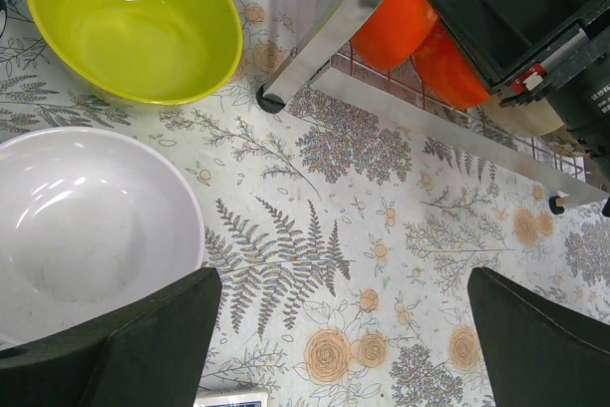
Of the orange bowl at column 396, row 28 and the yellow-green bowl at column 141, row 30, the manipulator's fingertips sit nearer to the orange bowl.
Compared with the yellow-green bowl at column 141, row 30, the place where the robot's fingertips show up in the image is lower.
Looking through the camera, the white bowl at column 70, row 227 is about 0.24 m away.
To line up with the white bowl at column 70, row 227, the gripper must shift left.
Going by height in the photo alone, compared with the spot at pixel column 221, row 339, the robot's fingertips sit higher.
